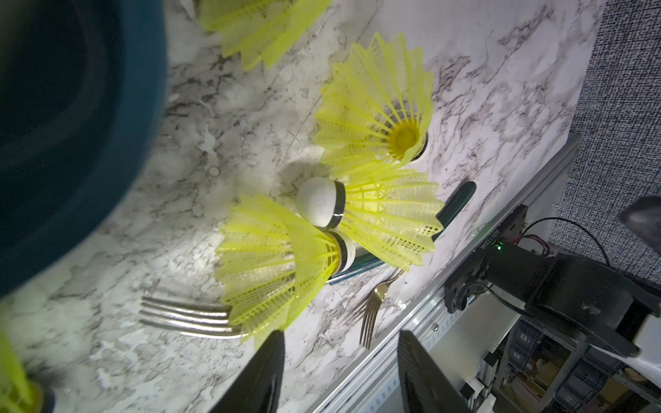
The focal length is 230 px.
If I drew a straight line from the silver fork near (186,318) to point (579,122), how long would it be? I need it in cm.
Around 65.0 cm

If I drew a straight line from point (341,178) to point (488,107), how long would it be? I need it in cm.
Around 18.2 cm

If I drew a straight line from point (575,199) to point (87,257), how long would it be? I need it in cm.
Around 73.7 cm

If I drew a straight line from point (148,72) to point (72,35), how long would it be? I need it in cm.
Around 1.8 cm

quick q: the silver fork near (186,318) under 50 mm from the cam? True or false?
False

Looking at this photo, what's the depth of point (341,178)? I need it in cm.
Around 13.5 cm

